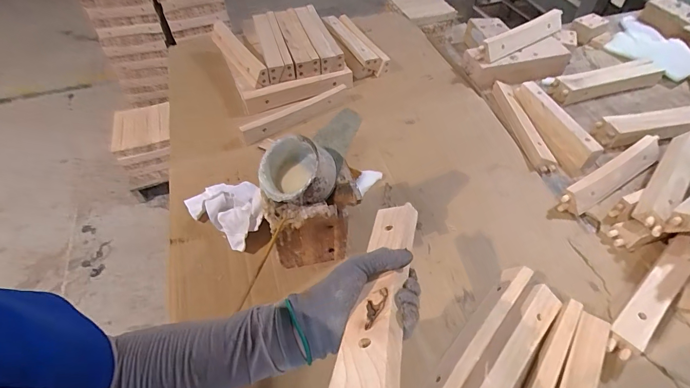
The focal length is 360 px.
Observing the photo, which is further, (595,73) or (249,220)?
(595,73)

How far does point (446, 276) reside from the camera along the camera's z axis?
0.544m

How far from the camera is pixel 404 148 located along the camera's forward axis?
2.400 feet

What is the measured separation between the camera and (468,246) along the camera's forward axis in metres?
0.580

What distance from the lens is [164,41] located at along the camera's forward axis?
1.485 meters

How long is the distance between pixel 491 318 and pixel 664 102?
72.5 centimetres

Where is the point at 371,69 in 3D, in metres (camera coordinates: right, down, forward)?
(0.061, -0.287, 0.835)

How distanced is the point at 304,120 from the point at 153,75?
1.234 metres

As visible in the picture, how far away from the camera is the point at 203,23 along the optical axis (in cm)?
146.5

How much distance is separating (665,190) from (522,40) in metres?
0.444

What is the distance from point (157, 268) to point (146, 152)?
1.475 feet

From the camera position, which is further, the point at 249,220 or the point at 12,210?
the point at 12,210

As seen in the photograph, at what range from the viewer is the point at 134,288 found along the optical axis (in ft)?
4.486

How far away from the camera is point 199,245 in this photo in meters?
0.572

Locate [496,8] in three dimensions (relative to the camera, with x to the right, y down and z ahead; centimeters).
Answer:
(99.6, -121.9, 239.1)

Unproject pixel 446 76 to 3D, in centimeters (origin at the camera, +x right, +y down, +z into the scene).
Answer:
(23.6, -27.3, 84.4)

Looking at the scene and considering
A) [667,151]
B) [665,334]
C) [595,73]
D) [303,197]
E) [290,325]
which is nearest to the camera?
[290,325]

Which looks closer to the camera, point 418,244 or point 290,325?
point 290,325

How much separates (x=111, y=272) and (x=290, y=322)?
1388 mm

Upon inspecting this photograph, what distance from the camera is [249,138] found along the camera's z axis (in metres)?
0.710

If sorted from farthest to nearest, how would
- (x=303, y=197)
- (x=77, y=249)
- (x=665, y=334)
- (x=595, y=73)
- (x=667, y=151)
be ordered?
(x=77, y=249) → (x=595, y=73) → (x=667, y=151) → (x=665, y=334) → (x=303, y=197)

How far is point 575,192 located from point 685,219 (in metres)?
0.139

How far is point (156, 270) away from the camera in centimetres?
139.5
